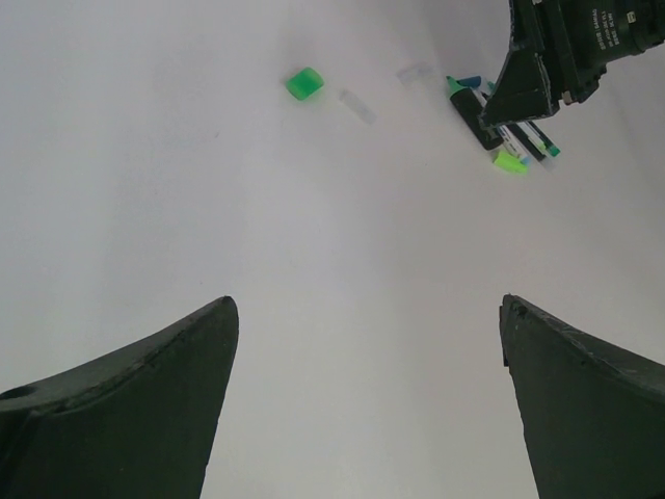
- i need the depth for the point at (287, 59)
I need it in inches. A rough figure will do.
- 19 in or so.
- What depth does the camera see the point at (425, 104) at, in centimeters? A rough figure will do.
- Around 48 cm.
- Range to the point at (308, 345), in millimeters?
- The camera is 373 mm from the point at (308, 345).
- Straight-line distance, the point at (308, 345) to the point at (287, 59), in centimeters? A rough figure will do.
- roughly 30 cm
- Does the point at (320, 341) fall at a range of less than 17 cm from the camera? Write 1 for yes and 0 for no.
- 0
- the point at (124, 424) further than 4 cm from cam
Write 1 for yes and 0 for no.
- 1
